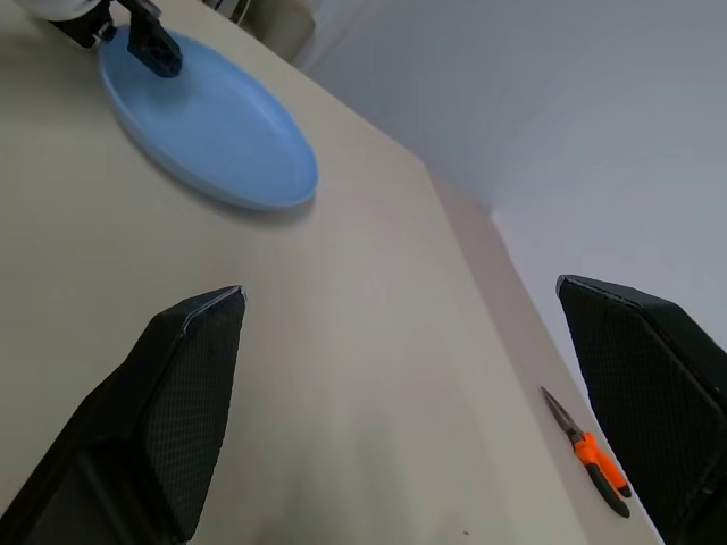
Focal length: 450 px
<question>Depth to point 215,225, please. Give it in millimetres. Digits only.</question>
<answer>312</answer>
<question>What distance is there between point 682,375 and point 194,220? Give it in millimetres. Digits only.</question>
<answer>289</answer>
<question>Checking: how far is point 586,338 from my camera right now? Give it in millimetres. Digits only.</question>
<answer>88</answer>
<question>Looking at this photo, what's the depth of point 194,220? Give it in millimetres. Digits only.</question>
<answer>301</answer>
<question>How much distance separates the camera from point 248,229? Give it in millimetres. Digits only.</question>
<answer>335</answer>
